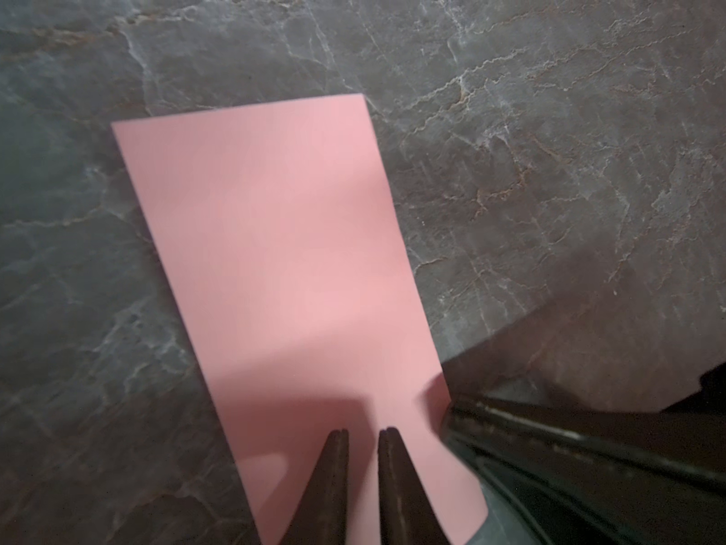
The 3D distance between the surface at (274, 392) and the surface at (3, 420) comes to 6 cm.
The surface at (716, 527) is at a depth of 7 cm.
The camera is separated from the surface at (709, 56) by 25 cm.
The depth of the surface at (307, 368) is 10 cm.
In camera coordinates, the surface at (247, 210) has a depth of 10 cm.
